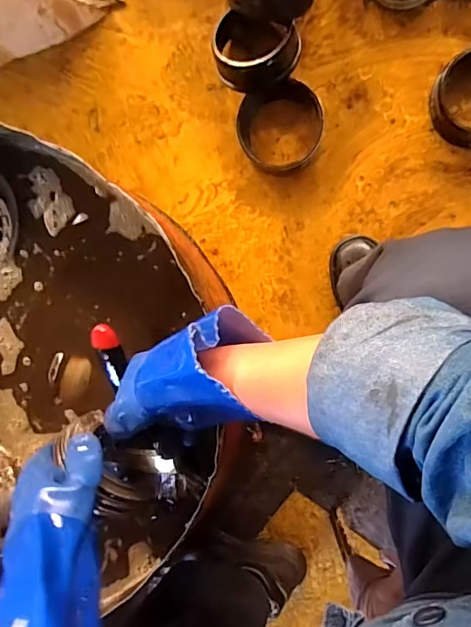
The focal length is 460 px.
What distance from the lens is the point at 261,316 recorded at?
2.446ft

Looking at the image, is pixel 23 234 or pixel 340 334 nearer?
pixel 340 334

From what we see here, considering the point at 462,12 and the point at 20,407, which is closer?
the point at 20,407

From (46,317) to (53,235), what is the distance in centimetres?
8.5

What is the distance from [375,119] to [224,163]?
0.235 metres

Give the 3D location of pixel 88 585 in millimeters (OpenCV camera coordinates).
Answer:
(-117, 219, 358)

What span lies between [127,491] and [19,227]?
0.956ft

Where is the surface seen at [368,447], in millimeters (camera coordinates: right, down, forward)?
(71, 71, 233)

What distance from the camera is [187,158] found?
773 mm

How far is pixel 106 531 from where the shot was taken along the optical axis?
50.7cm

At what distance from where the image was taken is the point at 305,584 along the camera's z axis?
2.401ft

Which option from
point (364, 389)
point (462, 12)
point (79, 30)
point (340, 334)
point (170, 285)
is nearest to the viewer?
point (364, 389)

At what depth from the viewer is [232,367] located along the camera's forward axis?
0.318m

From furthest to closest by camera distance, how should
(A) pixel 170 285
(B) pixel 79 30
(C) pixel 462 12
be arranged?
(B) pixel 79 30 > (C) pixel 462 12 > (A) pixel 170 285

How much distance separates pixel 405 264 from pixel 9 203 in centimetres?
40.7

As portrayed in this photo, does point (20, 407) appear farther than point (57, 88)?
No

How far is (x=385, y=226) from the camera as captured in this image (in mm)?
711

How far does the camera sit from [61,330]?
514 mm

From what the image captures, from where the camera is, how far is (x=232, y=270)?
0.760 metres

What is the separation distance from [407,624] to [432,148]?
26.49 inches

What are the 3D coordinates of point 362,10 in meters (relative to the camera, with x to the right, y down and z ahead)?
(0.186, -0.429, 0.717)

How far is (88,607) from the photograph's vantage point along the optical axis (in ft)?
1.143

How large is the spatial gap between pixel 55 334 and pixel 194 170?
1.228ft
